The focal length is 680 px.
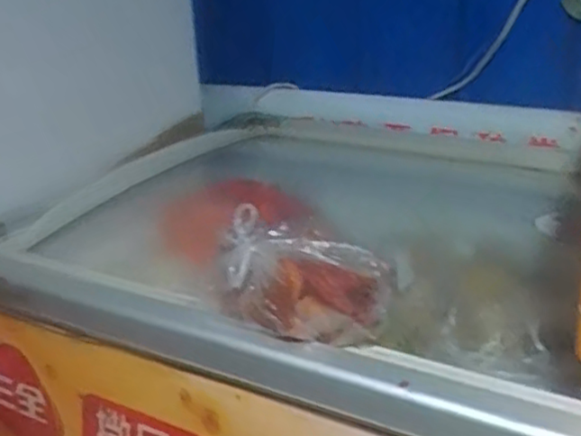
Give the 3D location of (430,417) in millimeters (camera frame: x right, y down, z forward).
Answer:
(125, 178, 606)

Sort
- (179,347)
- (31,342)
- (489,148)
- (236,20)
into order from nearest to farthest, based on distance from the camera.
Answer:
(179,347) → (31,342) → (236,20) → (489,148)

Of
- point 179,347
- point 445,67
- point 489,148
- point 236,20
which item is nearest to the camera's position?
point 179,347

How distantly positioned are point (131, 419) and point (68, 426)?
140mm

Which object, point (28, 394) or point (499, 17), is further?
point (499, 17)

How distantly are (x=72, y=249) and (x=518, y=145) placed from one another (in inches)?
36.85

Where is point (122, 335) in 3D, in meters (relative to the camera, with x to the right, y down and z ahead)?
(-0.201, 0.140, 0.813)

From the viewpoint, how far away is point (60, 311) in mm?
851

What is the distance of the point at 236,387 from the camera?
0.709m

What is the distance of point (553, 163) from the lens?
1.443 m

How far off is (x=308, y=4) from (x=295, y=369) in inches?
36.74

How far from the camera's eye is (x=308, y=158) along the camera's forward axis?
56.88 inches

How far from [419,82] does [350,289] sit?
43.63 inches

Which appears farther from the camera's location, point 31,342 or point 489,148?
point 489,148

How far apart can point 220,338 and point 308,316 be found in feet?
0.336

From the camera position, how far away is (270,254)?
0.694 m

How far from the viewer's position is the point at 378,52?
5.193 feet

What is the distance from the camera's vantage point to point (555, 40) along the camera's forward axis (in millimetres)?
1360

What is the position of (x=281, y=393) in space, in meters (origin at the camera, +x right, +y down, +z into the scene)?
(-0.009, 0.174, 0.676)

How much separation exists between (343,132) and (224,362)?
892mm

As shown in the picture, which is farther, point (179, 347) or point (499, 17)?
point (499, 17)

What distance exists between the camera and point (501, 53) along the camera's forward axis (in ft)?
4.573

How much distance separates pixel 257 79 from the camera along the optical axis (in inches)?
57.54
